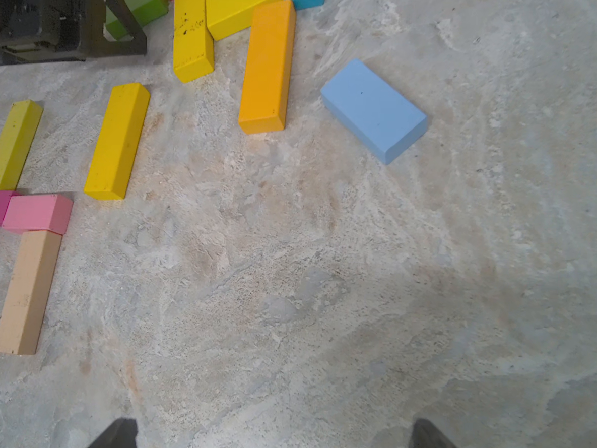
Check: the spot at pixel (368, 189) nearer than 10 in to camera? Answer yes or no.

yes

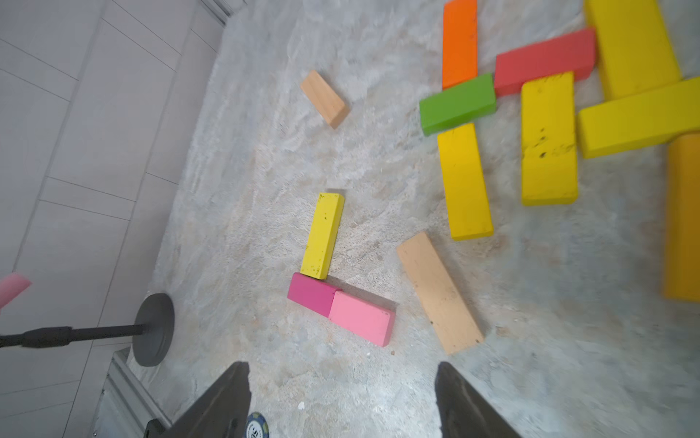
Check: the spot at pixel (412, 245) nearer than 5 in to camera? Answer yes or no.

no

